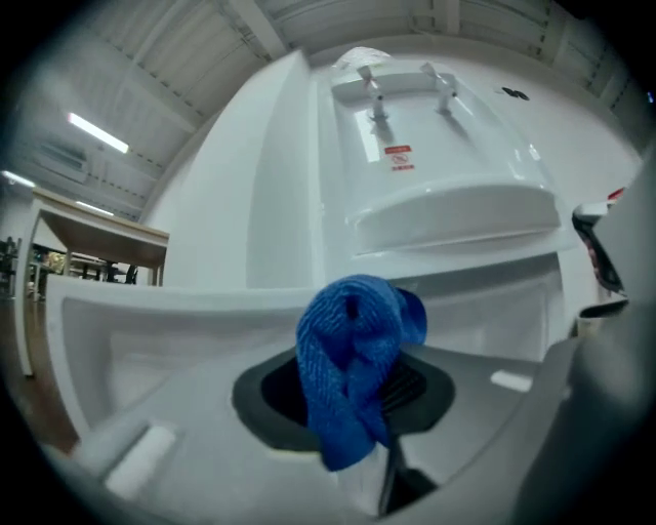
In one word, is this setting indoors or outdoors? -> Indoors
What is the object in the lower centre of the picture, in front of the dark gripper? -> It is a blue cloth.
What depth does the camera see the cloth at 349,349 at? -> 7 centimetres.
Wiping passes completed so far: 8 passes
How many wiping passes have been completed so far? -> A total of 8 passes have been completed so far.
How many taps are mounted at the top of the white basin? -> There are two taps.
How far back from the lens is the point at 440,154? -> 15 centimetres.
